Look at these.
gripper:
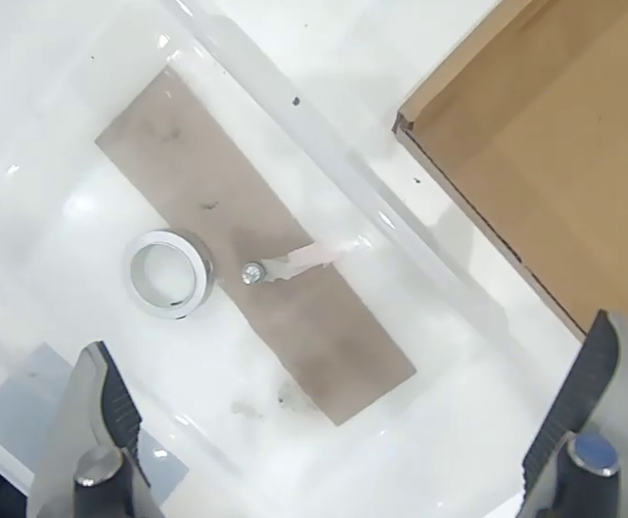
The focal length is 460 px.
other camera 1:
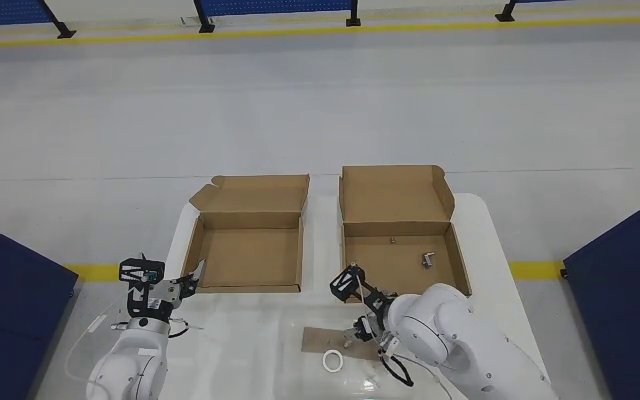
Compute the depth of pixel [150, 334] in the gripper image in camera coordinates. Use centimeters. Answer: 27.6
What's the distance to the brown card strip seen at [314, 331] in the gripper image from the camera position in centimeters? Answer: 26.6
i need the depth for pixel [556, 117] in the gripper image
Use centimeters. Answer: 23.1
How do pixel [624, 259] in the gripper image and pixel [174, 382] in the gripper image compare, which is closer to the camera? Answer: pixel [624, 259] in the gripper image
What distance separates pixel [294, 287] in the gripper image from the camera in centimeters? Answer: 26.3
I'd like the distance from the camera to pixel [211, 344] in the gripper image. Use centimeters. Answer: 27.3
